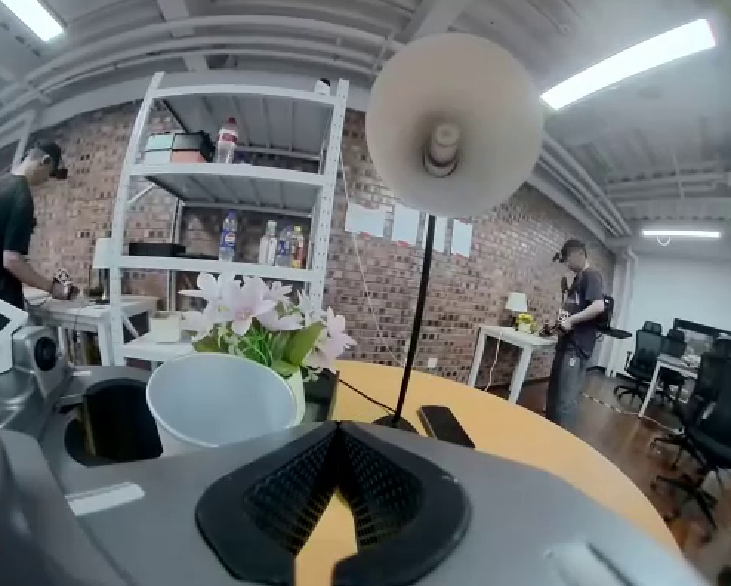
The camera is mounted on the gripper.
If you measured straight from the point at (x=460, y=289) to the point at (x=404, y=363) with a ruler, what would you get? 2.6ft.
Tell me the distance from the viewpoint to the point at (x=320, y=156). 4.5ft.
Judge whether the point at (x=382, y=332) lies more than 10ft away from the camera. No.
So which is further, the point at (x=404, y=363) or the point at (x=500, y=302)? The point at (x=500, y=302).
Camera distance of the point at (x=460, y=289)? 6.2ft.
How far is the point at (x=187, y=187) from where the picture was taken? 3.1ft.
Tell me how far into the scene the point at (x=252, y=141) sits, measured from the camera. 3.9ft.
